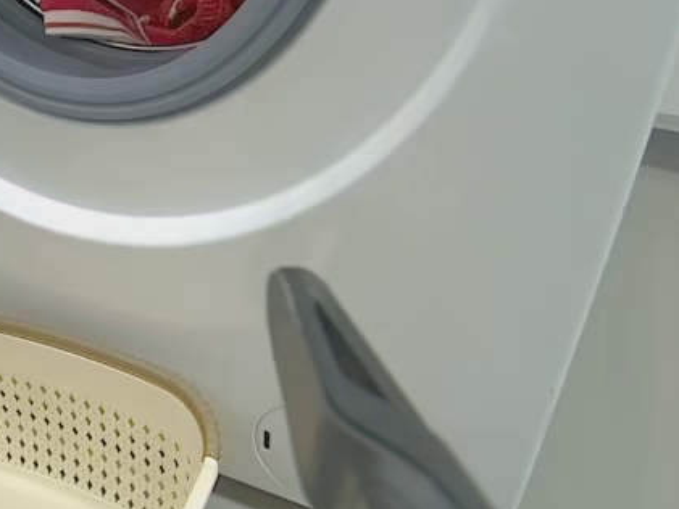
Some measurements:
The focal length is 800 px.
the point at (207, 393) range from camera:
52 cm
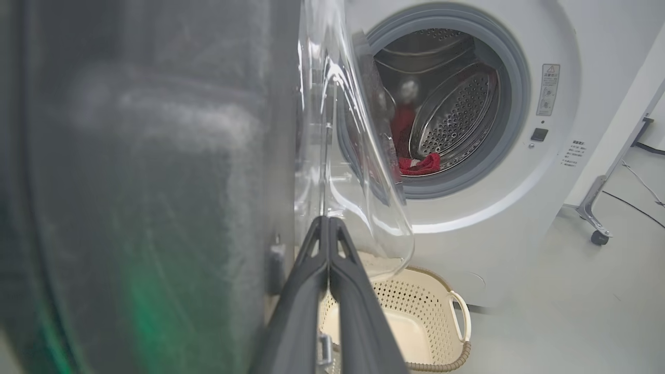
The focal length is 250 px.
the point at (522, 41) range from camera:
36 cm
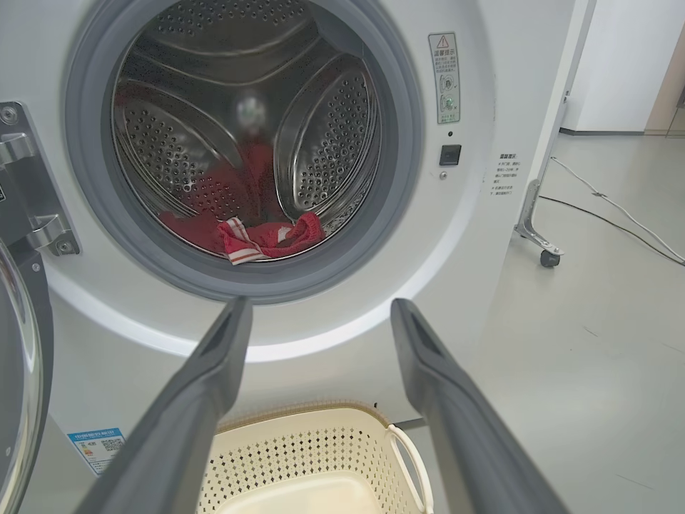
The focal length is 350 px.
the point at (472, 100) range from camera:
34 cm
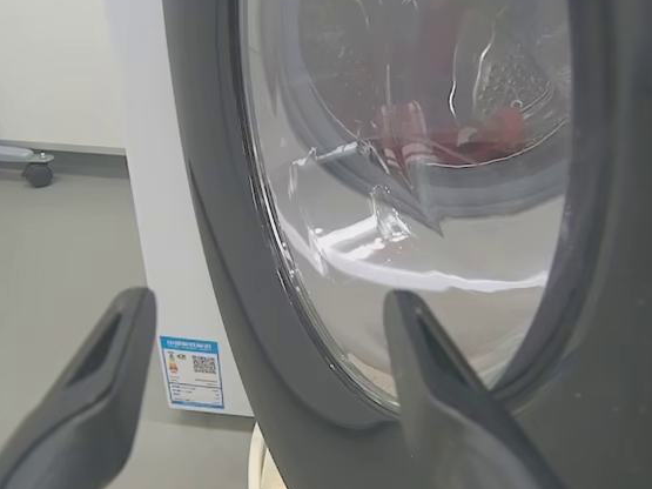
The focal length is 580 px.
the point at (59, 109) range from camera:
111 cm
